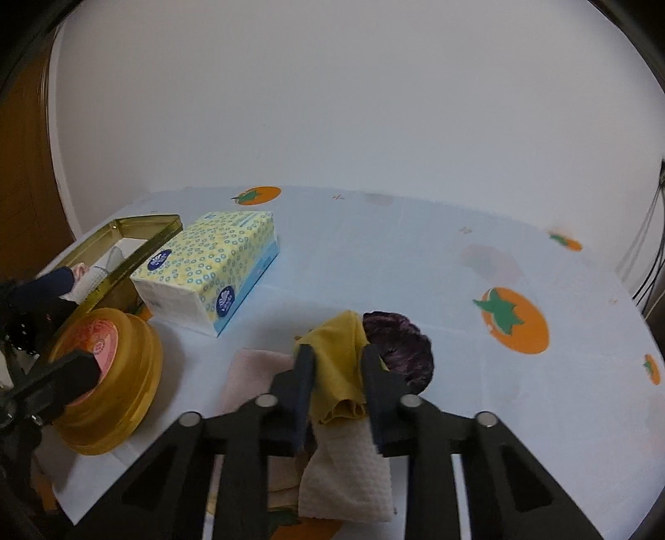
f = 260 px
Point x=263, y=72 closer than the tablecloth at x=457, y=258?
=> No.
From the camera, how far is point x=478, y=325? Report lengths in centimetres.
=> ~18.2 centimetres.
Need depth of the white paper towel at x=349, y=474 from the camera. Report lengths in centimetres.
=> ~9.6 centimetres.
Tell me if the yellow cloth at x=338, y=357 is farther away than point x=439, y=371.
=> No.
From the camera's point of view, which is nearer: point x=433, y=87 or point x=355, y=184?
=> Point x=433, y=87.
So how far is point x=439, y=371 from the white paper towel at x=349, y=474? Report lengths in centimetres.
=> ~8.8 centimetres.
